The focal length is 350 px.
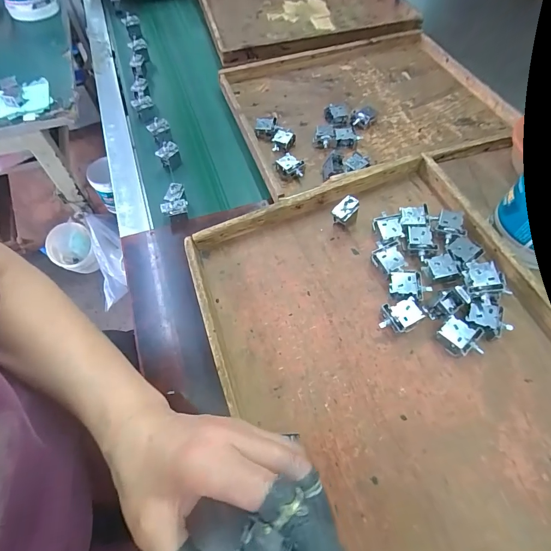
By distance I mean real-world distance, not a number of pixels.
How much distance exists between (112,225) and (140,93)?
15.59 inches

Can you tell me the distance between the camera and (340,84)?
2.338 feet

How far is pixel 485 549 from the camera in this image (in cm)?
32.8

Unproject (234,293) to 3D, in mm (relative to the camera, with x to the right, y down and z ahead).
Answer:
(-59, 25, 495)

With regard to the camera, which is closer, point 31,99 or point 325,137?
point 325,137

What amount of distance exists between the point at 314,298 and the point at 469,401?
216mm

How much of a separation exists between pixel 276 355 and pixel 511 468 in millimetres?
274

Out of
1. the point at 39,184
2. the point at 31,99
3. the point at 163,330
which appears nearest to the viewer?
the point at 163,330

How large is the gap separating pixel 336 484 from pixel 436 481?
0.103 m

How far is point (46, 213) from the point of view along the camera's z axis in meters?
1.105

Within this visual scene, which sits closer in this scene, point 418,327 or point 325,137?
point 418,327

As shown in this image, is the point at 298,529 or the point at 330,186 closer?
the point at 298,529

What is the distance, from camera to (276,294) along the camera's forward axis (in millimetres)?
483

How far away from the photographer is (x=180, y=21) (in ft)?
2.876

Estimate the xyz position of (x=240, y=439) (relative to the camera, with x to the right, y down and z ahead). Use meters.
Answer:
(-0.021, 0.100, 0.209)

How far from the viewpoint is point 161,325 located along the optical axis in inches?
19.17

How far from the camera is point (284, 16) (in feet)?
2.748

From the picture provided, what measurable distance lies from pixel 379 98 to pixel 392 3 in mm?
305

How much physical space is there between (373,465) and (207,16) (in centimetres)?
96.8

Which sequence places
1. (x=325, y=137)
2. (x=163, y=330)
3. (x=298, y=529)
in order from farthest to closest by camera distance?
(x=325, y=137) → (x=163, y=330) → (x=298, y=529)

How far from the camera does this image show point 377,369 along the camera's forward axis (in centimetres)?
41.8

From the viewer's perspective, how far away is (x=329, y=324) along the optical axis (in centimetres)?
45.4

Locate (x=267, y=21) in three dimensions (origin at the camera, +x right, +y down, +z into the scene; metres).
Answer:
(-0.020, -0.607, 0.824)
